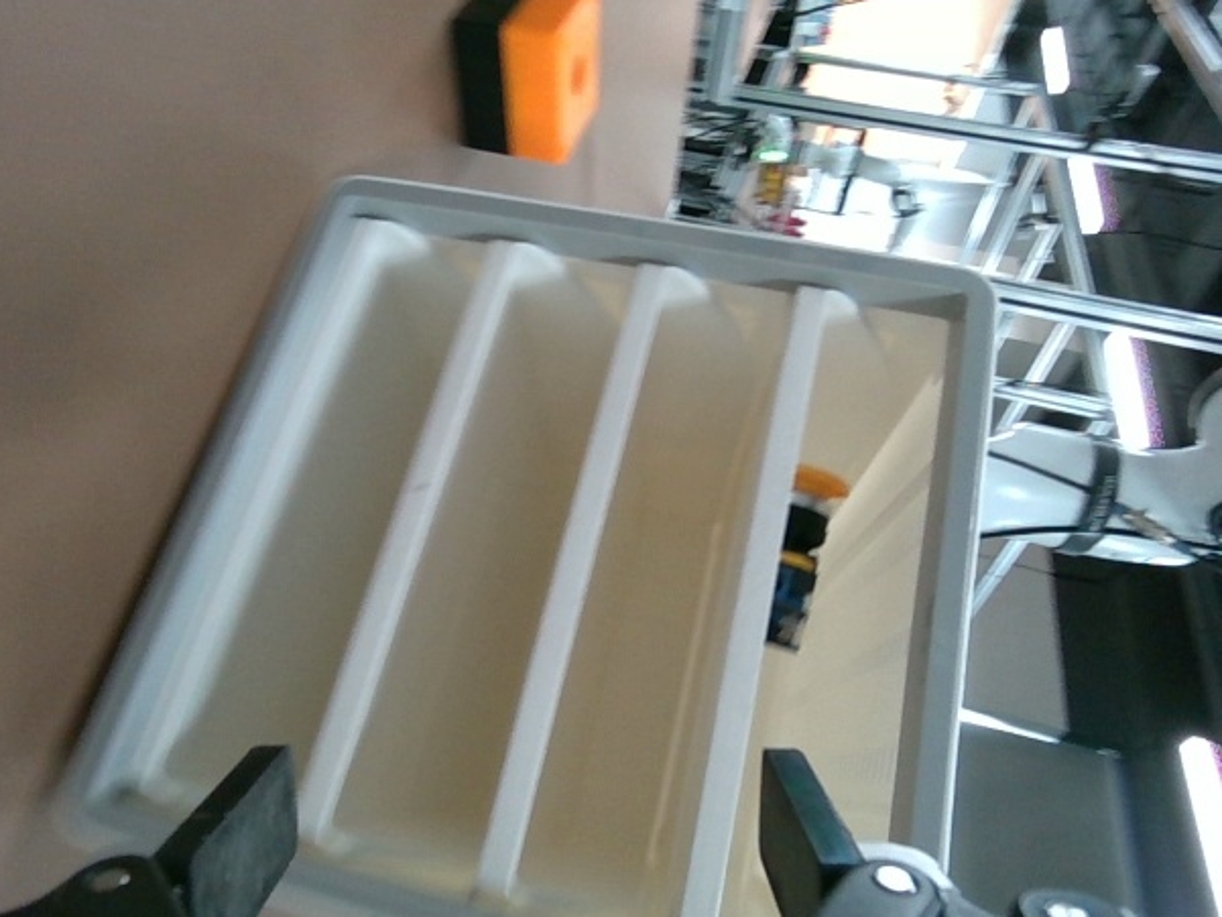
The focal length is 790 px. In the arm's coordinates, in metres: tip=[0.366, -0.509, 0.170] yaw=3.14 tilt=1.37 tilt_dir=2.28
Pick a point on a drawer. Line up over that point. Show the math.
Drawer: pixel (877, 610)
Going straight down, the gripper lands: left of the image
Error right in the image ≈ 0.168 m
Error up in the image ≈ -0.163 m
Image right, in the arm's axes = (cos(yaw), sin(yaw)) = (cos(3.14), sin(3.14)) = (-1.000, 0.002)
Image up, in the arm's axes = (-sin(yaw), cos(yaw)) = (-0.002, -1.000)
Move = error right × image right + error up × image up = 0.168 × (-1.000, 0.002) + (-0.163) × (-0.002, -1.000) = (-0.168, 0.163) m
New position = tip + move = (0.366, -0.509) + (-0.168, 0.163) = (0.198, -0.346) m
Length of the move = √((-0.168)² + 0.163²) = 0.234 m
Lined up already (within 0.02 m)? 0.234 ≥ 0.02, so no
